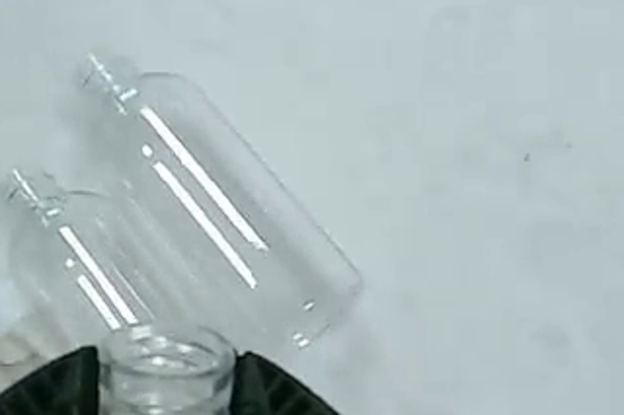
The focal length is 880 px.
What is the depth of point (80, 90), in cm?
33.2
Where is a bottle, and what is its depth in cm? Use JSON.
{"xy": [275, 283], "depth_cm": 29.2}
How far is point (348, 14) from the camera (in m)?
0.306
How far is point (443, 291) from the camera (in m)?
0.275
